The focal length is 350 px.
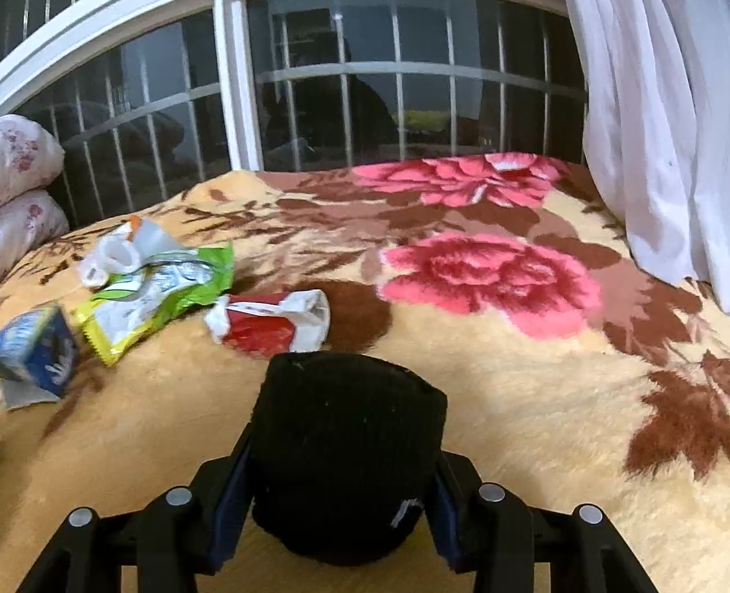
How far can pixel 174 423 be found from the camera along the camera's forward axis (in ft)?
0.50

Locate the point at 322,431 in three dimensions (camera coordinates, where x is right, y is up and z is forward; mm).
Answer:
(-10, -33, 82)

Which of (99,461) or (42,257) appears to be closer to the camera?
(99,461)

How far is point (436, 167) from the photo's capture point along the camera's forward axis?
0.56m

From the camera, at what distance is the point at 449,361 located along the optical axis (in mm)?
200

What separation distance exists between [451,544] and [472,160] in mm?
607

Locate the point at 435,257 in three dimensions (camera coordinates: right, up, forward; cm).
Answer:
(6.3, 3.5, 31.0)

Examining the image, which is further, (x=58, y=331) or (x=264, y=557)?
(x=58, y=331)

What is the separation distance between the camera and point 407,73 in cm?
60.1

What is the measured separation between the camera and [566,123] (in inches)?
24.92

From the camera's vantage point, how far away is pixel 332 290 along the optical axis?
270 mm

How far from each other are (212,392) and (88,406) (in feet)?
0.28

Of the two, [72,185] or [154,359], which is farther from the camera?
[72,185]

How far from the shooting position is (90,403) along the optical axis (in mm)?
161

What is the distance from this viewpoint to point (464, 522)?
6.5 cm

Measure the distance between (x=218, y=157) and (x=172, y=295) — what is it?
574 mm

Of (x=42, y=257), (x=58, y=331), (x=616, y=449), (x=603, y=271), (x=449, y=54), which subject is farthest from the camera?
(x=449, y=54)

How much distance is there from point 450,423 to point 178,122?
79.1cm

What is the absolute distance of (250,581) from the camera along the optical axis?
8.3 cm

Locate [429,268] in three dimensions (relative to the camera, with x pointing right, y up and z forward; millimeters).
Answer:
(55, 25, 294)

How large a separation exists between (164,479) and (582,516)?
0.15m

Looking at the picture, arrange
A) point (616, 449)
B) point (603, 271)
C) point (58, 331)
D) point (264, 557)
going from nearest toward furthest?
point (264, 557)
point (616, 449)
point (58, 331)
point (603, 271)

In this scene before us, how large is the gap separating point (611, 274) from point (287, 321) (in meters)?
0.32
